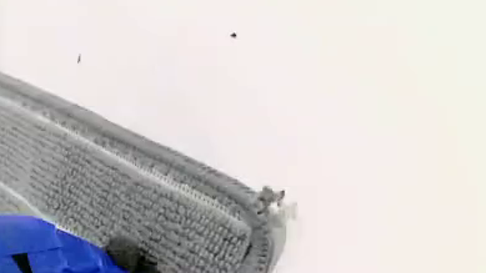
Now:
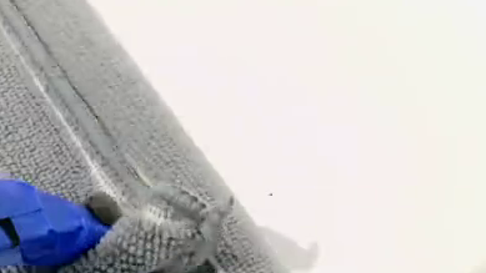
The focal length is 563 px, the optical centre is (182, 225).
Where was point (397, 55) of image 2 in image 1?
out of view
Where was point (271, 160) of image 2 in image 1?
out of view
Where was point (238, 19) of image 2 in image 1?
out of view
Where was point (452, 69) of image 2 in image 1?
out of view
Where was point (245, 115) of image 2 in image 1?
out of view
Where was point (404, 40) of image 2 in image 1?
out of view
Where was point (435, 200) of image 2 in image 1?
out of view
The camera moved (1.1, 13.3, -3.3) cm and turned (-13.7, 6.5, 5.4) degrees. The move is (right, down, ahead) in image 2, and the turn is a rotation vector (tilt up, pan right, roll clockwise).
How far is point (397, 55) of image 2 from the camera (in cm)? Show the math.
Match in image 1: out of view, so can't triangulate
Depth ≈ 13.7 cm
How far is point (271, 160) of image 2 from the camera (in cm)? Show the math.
Match in image 1: out of view, so can't triangulate
Depth ≈ 15.8 cm
